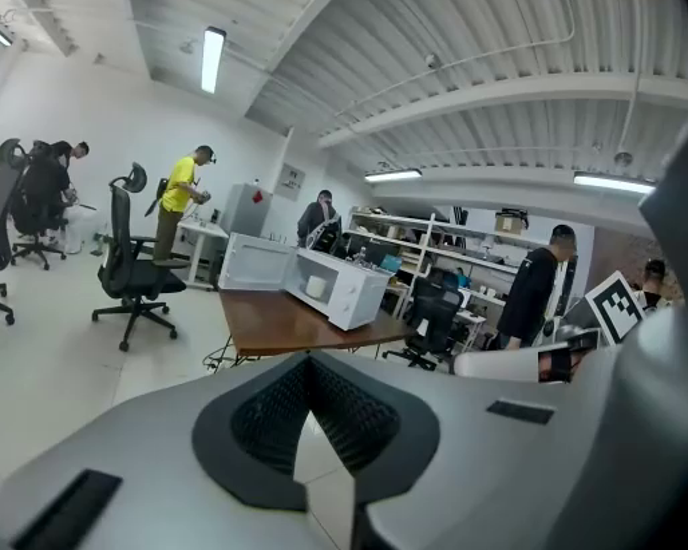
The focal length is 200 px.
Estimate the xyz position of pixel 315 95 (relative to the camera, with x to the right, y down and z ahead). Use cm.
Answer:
(-31.3, -241.4, 209.0)

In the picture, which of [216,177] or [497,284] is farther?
[497,284]

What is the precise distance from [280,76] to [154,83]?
2146 millimetres

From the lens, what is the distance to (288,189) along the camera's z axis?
3.292m

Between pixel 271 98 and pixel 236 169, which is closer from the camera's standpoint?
pixel 271 98

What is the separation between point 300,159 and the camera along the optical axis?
10.748ft

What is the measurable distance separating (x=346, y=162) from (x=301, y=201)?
63.05 inches

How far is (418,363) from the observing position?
224.5cm

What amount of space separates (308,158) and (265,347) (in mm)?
3742

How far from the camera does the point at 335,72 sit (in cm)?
162.1

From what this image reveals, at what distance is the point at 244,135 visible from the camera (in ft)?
8.758

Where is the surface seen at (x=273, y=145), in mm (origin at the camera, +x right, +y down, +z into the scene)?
(-1231, -2353, 3059)

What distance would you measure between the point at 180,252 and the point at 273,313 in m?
3.035

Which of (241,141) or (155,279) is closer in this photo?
(155,279)

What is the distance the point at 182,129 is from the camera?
2.009 metres

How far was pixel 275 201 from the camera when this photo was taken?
3.188 metres

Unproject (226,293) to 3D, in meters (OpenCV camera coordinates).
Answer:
(-0.479, 0.089, 0.756)

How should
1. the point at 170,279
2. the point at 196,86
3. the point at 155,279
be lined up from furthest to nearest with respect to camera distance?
1. the point at 196,86
2. the point at 170,279
3. the point at 155,279

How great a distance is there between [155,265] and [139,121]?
291.0 cm

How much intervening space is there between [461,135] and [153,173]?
448.7 centimetres

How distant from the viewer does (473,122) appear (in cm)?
186.9

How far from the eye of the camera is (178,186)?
1.557m

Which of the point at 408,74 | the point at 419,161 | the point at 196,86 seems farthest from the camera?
the point at 419,161
